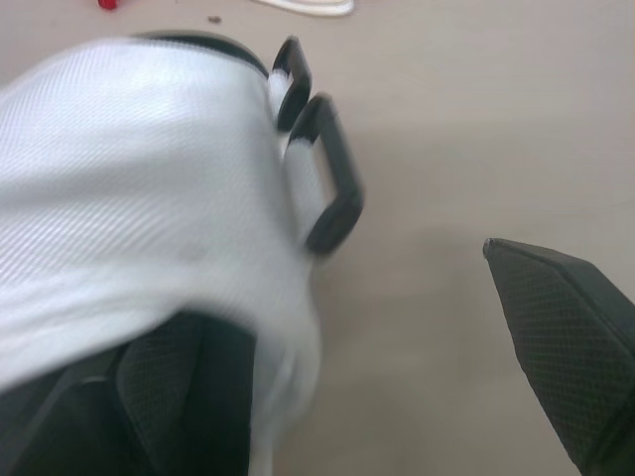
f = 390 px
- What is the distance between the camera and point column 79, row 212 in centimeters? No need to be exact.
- 7 cm.
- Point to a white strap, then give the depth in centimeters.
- column 149, row 197, 7 cm
